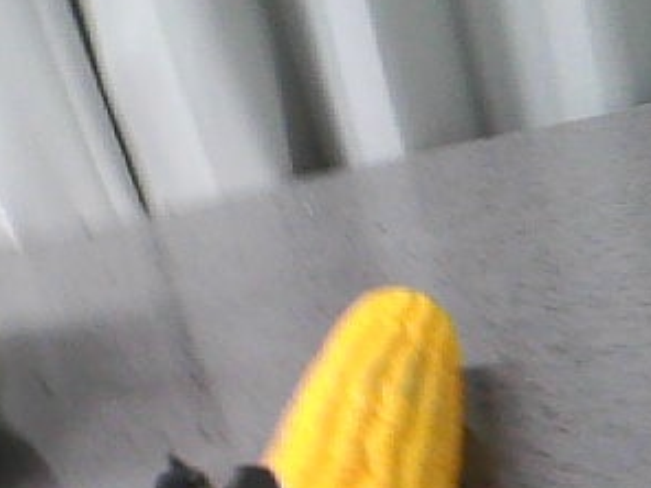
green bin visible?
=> Nope.
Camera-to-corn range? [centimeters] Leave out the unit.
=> 26.7
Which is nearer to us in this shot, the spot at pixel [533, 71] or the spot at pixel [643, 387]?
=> spot at pixel [643, 387]
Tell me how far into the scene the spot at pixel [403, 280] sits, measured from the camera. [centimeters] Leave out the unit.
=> 48.8
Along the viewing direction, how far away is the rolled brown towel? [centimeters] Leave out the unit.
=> Not found.
